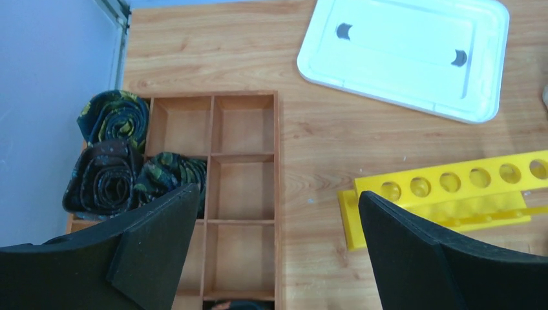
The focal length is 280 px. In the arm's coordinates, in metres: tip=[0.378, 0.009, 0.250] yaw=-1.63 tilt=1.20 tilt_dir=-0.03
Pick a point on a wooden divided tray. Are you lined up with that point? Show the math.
Wooden divided tray: at (244, 168)
Where the gripper would land if lowered vertically: (289, 229)
Gap right in the image ≈ -0.063 m
Gap up in the image ≈ 0.081 m
Image right, in the arm's axes = (cos(yaw), sin(yaw)) = (cos(-1.63), sin(-1.63)) = (-0.059, -0.998)
Image up, in the arm's axes = (-sin(yaw), cos(yaw)) = (0.998, -0.059)
Move = gap right × image right + gap up × image up = -0.063 × (-0.059, -0.998) + 0.081 × (0.998, -0.059) = (0.085, 0.058) m
New position = tip + move = (0.378, 0.009) + (0.085, 0.058) = (0.463, 0.067) m
Distance to move = √(0.085² + 0.058²) = 0.103 m
Lined up (within 0.02 m)? 0.103 ≥ 0.02, so no
